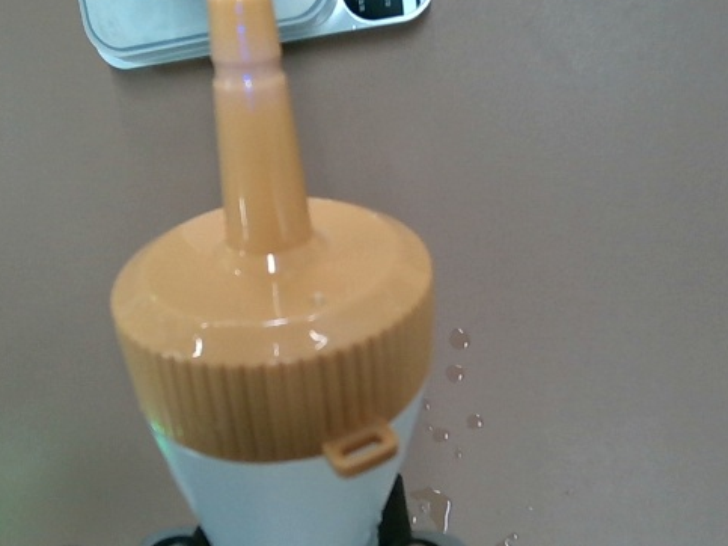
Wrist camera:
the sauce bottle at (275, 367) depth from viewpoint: 7.5 cm
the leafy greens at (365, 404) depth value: not in this picture
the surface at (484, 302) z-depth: 36.4 cm
